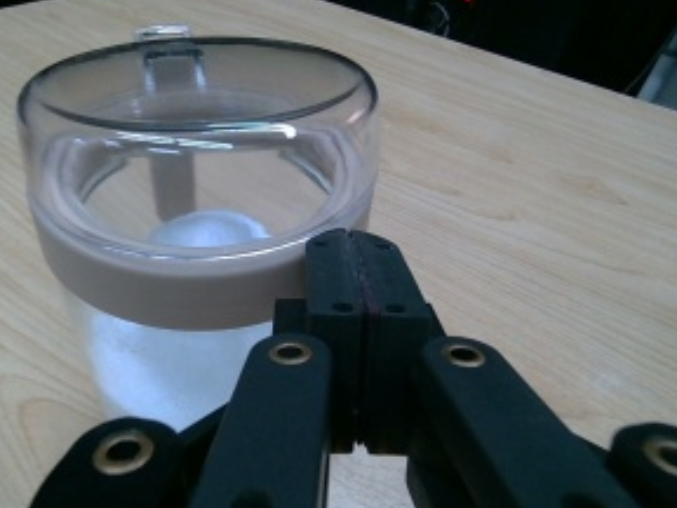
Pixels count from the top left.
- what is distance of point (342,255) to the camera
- It's 9.8 centimeters away.
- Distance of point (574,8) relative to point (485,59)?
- My estimate is 111.4 centimeters.
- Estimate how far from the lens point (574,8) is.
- The depth is 135.0 centimeters.
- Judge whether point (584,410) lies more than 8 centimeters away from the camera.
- Yes.
